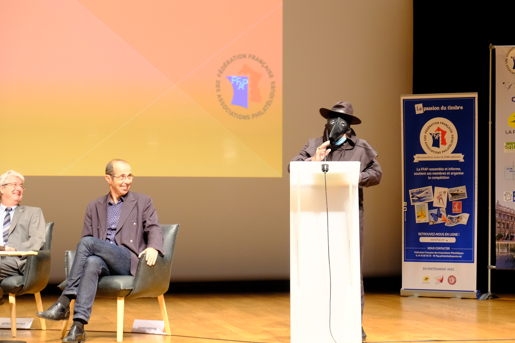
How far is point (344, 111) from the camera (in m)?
10.518
